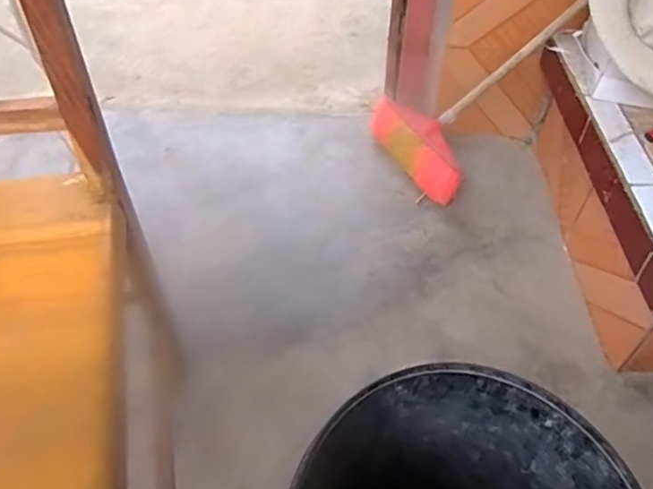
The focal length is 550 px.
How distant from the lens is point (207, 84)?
1561mm

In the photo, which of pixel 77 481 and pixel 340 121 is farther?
pixel 340 121

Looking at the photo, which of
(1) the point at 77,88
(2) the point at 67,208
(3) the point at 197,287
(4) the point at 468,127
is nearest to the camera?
(1) the point at 77,88

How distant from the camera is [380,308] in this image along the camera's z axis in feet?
3.367

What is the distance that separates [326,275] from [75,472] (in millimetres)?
670

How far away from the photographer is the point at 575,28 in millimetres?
1047

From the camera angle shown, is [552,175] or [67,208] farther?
[552,175]

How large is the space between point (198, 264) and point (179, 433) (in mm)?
331

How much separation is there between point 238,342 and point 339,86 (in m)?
0.878

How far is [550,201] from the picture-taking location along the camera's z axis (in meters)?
1.160

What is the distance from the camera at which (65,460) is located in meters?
0.438

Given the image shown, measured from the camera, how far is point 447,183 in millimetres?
1113

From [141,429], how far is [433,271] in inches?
22.98

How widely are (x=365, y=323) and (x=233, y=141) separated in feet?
1.995

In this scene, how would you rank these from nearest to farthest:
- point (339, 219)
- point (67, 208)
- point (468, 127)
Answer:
point (67, 208) → point (339, 219) → point (468, 127)

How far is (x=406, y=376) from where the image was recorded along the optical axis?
1.805 ft

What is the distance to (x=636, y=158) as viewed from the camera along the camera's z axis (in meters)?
0.842

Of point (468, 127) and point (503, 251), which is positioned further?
point (468, 127)

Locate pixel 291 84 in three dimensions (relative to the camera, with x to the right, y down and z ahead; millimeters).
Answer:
(-100, -465, 1562)

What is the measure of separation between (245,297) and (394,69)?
2.440 feet

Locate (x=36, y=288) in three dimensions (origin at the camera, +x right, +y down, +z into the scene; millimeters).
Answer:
(-267, 39, 527)

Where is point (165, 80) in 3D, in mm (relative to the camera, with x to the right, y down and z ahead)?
(-460, -473, 1564)

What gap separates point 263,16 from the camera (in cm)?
182.8
